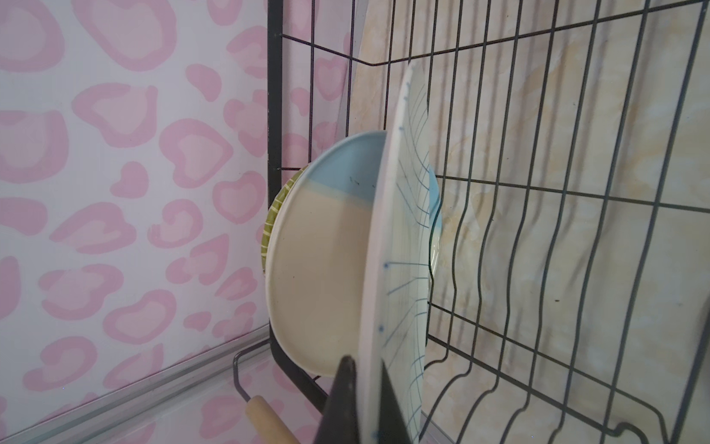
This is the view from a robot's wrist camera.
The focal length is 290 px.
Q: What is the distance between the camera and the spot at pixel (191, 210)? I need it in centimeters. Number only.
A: 35
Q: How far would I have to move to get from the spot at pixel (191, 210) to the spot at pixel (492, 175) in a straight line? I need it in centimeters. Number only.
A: 34
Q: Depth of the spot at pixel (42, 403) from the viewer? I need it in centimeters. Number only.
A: 32
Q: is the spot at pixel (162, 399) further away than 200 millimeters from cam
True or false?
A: true
